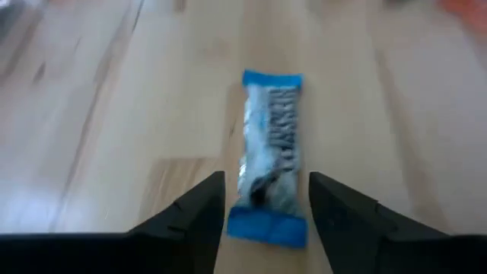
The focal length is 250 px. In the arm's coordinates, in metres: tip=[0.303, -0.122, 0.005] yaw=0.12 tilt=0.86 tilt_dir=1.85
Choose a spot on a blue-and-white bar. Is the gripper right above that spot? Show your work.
Blue-and-white bar: at (271, 148)
Spot straight below the gripper: (268, 182)
Offset right in the image ≈ 0.003 m
Offset up in the image ≈ 0.017 m
Image right, in the arm's axes = (cos(yaw), sin(yaw)) = (cos(0.12), sin(0.12)) = (0.993, 0.120)
Image up, in the arm's axes = (-sin(yaw), cos(yaw)) = (-0.120, 0.993)
Move = offset right × image right + offset up × image up = 0.003 × (0.993, 0.120) + 0.017 × (-0.120, 0.993) = (0.001, 0.017) m
Target = tip + move = (0.303, -0.122) + (0.001, 0.017) = (0.304, -0.105) m
Distance to move = √(0.001² + 0.017²) = 0.017 m
Lined up (within 0.02 m)? 0.017 < 0.02, so yes
